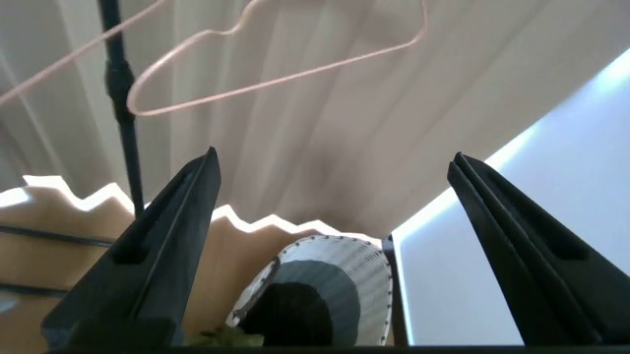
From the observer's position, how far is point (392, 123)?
803 millimetres

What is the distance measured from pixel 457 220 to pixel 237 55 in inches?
33.87

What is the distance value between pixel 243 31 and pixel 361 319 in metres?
0.754

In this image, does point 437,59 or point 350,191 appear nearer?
point 437,59

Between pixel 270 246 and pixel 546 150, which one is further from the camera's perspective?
pixel 270 246

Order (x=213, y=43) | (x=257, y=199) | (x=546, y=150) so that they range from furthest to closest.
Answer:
(x=257, y=199) → (x=546, y=150) → (x=213, y=43)

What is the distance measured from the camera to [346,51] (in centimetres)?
62.7

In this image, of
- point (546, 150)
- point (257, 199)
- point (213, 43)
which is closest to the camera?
point (213, 43)

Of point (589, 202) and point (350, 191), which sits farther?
point (350, 191)

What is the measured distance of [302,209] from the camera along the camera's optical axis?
115.3cm

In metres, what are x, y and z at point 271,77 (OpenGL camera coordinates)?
(-0.091, 0.216, -0.671)

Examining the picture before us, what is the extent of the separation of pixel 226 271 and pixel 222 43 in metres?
0.768

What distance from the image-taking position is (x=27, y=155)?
0.852 m

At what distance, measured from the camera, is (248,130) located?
0.801 metres

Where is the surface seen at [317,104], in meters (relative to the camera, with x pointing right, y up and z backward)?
(0.008, 0.172, -0.737)

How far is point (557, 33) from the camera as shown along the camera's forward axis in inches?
24.06

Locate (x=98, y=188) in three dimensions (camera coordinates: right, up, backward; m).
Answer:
(-0.701, -0.030, -1.023)

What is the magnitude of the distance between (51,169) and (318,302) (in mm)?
889

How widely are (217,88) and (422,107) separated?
18.91 inches

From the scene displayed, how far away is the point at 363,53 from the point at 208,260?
844mm

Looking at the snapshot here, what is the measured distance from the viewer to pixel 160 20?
1.885ft

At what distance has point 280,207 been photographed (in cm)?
113.4

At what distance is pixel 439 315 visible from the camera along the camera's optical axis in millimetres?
1064
